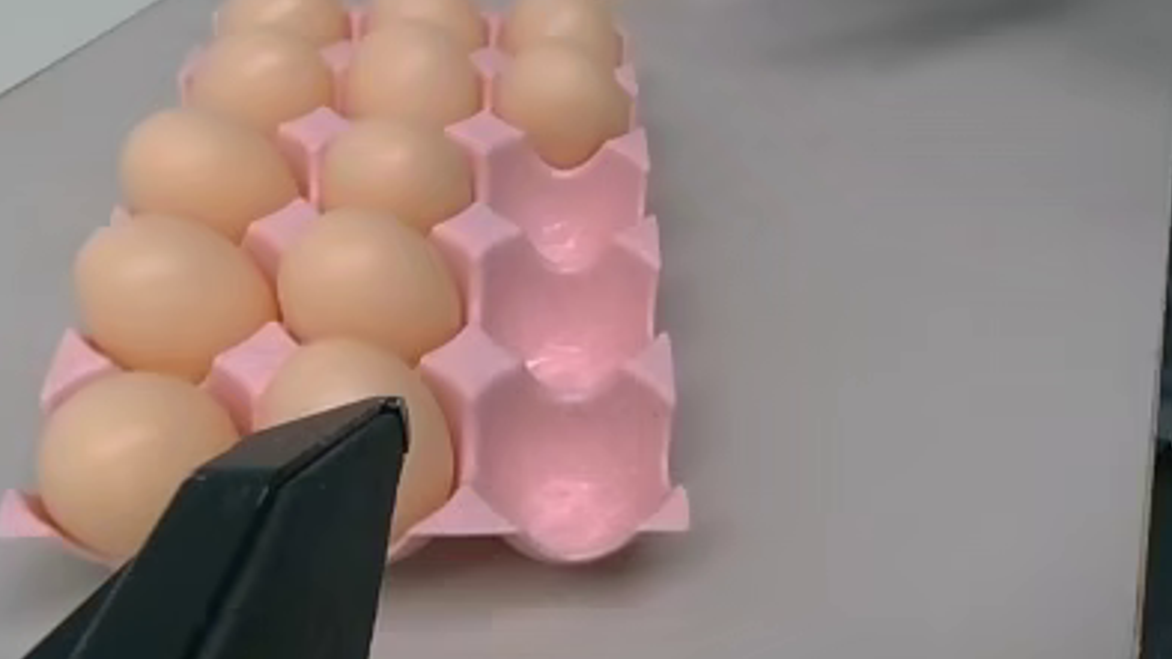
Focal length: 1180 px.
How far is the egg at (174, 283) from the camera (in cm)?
25.2
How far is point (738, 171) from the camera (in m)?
0.375
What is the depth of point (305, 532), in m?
0.080
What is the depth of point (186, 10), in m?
0.424
